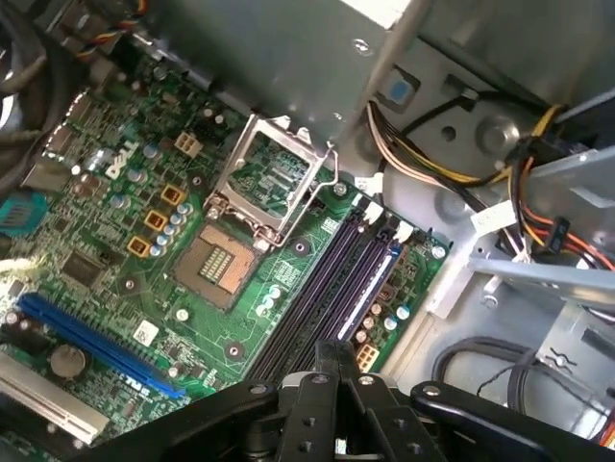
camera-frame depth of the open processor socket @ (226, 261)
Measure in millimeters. about 231 mm
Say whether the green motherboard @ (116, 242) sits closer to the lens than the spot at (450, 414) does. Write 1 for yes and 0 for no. 0
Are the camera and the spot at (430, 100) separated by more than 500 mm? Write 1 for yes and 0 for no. 0
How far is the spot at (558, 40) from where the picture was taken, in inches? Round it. about 8 in
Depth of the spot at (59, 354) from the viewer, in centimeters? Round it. about 22 cm
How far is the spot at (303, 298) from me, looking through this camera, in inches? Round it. about 9 in
